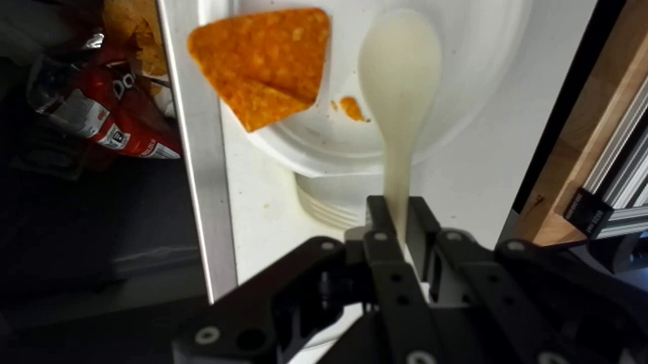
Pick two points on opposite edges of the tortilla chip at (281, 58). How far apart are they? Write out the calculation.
True size: about 5.3 cm
Edge pixels: (211, 85), (328, 41)
Size in the image = sqrt((328 - 211)^2 + (85 - 41)^2) = 125 px
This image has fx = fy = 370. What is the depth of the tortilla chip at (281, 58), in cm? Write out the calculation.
Distance from the camera = focal length * true size / size in the image = 370 * 5.3 / 125 = 15.7 cm
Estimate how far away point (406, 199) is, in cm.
16.6
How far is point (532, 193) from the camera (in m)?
0.39
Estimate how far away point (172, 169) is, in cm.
49.5
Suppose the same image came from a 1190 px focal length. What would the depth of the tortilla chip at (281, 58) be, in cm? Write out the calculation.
Distance from the camera = focal length * true size / size in the image = 1190 * 5.3 / 125 = 50.5 cm
